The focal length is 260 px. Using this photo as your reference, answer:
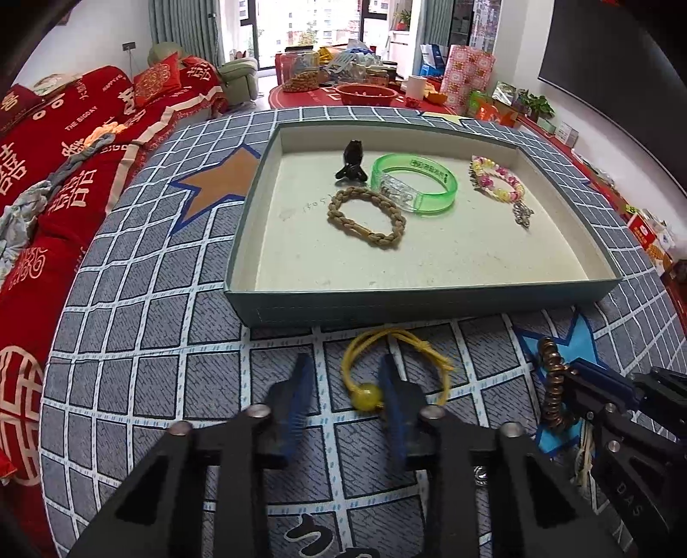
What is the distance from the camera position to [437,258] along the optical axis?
0.169 m

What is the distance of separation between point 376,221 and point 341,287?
6.3cm

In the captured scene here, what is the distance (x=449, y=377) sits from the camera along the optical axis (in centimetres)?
12.4

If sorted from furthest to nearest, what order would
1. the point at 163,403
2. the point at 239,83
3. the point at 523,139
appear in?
the point at 239,83, the point at 523,139, the point at 163,403

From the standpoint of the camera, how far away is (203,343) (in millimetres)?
132

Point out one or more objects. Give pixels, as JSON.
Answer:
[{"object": "yellow cord bracelet", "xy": [399, 348]}]

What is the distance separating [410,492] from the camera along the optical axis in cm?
9.5

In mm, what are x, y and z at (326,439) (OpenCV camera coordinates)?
(-9, 67, 109)

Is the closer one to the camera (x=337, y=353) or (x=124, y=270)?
(x=337, y=353)

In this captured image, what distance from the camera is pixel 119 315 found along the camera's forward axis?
140 mm

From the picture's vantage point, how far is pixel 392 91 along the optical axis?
2.032 ft

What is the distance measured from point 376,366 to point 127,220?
27.3cm

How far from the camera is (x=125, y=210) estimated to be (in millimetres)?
205

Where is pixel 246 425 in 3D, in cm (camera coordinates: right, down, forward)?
(-3.0, 4.0, 6.9)

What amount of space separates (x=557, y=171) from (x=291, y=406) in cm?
50.9

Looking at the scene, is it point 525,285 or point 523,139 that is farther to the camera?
point 523,139

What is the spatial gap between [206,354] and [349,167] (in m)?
0.176

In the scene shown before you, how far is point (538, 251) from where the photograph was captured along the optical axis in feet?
0.599
